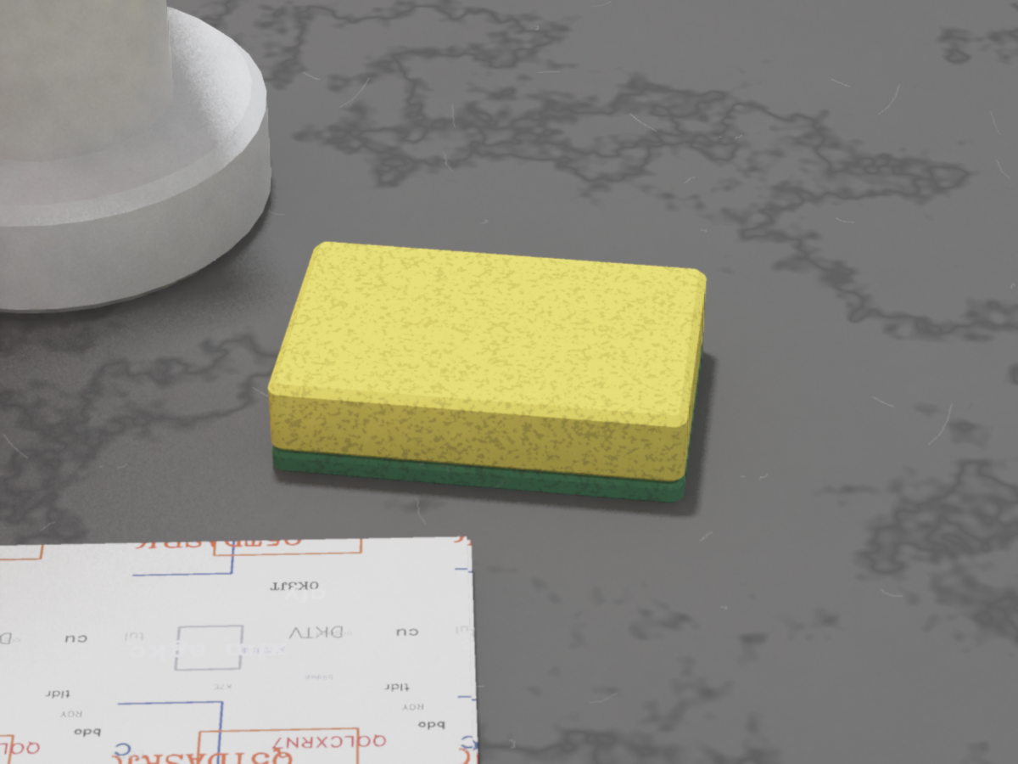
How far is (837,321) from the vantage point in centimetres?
78.4

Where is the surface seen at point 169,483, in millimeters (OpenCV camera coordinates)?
(-86, 26, 728)

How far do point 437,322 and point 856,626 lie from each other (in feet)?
0.445

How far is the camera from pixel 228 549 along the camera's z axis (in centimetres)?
69.2

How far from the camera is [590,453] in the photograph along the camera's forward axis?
0.714 m

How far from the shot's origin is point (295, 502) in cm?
72.2

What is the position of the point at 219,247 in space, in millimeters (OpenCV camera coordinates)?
(-80, -37, 801)

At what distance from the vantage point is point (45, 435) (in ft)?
2.440

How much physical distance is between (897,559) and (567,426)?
0.087 meters

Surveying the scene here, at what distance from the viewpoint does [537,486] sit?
0.723 meters

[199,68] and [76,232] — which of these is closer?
[76,232]

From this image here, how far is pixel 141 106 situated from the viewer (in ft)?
2.596

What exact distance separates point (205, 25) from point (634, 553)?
0.233m

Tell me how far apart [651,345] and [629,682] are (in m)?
0.100

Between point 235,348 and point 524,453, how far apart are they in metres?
0.100

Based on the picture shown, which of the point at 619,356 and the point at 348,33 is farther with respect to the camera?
the point at 348,33

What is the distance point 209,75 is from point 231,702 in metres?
0.235

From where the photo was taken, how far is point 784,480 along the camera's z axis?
0.729m

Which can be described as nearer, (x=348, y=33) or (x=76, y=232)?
(x=76, y=232)

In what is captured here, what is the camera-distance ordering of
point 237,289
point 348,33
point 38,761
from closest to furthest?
1. point 38,761
2. point 237,289
3. point 348,33

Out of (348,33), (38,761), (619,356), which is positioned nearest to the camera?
(38,761)

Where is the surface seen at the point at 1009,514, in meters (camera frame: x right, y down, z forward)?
(0.124, 0.033, 0.718)

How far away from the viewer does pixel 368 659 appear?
0.660m
